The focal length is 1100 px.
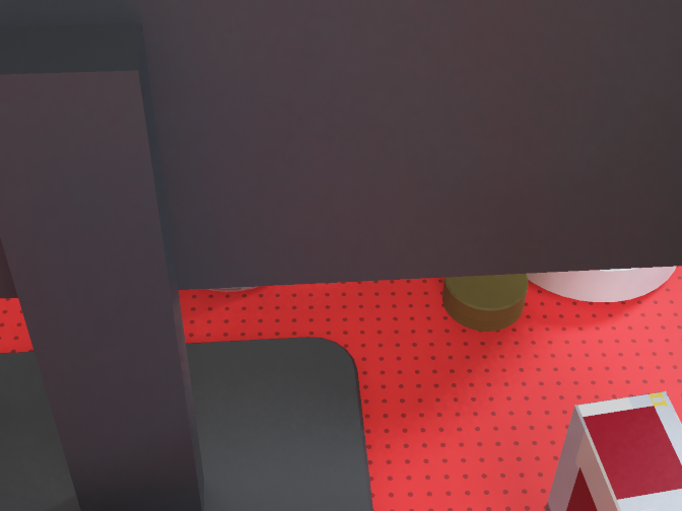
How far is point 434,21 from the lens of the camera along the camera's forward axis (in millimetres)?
366

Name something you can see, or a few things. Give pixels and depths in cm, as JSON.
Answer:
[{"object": "cylinder", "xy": [485, 300], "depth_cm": 62.3}]

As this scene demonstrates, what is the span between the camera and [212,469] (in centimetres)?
55.6

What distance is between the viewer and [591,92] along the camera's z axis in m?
0.393

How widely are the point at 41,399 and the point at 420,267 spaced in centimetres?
24.2

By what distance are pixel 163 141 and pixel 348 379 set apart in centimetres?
23.8

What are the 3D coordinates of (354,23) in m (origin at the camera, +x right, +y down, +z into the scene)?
(0.005, -0.076, 0.364)

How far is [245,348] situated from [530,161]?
247 millimetres

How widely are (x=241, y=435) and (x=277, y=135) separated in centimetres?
22.3

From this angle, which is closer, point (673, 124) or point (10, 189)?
point (10, 189)

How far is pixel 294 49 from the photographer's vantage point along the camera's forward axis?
370 millimetres

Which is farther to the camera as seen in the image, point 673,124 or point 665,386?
point 665,386

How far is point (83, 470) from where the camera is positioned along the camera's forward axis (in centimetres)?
49.3

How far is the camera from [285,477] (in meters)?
0.553

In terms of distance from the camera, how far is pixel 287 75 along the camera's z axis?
0.378m

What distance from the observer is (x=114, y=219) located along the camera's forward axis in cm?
38.4

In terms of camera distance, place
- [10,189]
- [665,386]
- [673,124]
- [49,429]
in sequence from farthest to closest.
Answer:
[665,386], [49,429], [673,124], [10,189]

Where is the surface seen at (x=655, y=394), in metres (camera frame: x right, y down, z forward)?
(0.113, 0.050, 0.393)
